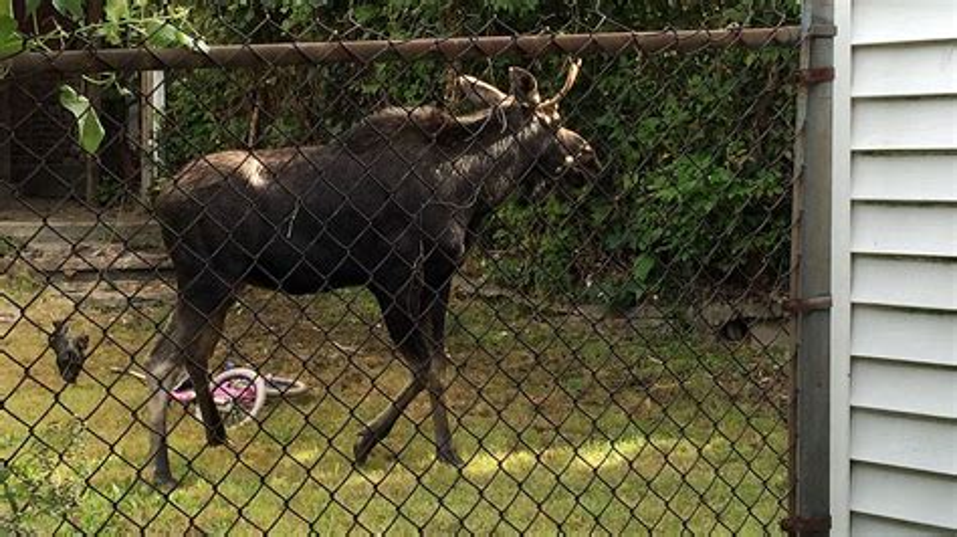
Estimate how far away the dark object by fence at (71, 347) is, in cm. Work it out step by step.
Edges: (68, 320), (59, 375)
True size ~ 31.5 cm
Size in the image = sqrt((68 - 59)**2 + (375 - 320)**2) = 56 px
Focal length ~ 1380 px
Distance = focal length * true size / size in the image = 1380 * 31.5 / 56 = 776.2 cm
